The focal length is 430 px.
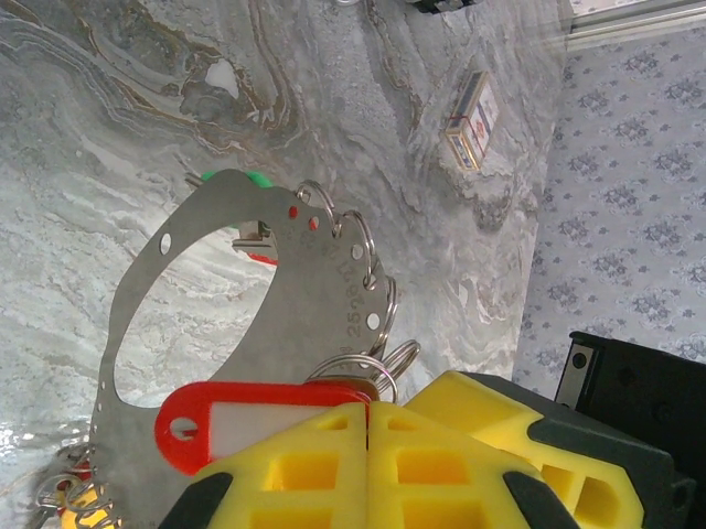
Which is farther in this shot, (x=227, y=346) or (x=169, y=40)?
(x=227, y=346)

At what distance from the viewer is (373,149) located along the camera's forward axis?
35.2 cm

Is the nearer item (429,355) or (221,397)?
(221,397)

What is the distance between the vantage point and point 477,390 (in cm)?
11.3

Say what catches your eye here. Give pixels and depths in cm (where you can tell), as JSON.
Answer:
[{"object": "red key tag", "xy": [258, 420], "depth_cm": 9.4}, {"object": "keyring", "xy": [324, 298]}]

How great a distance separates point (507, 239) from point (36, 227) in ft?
1.77

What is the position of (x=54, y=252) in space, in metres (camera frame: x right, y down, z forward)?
(-0.135, -0.005, 0.190)

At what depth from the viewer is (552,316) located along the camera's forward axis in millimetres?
746

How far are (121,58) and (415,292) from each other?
0.31 m

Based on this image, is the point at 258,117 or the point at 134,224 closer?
the point at 134,224

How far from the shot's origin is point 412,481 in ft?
0.24

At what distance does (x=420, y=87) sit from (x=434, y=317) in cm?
23.1

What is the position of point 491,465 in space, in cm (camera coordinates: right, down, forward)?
(2.0, 3.0, 6.5)

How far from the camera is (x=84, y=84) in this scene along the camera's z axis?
191 mm

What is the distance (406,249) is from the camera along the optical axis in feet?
1.34

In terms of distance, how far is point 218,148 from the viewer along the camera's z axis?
0.25 meters

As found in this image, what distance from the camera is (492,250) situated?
1.843 feet

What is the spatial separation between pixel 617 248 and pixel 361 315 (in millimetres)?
722
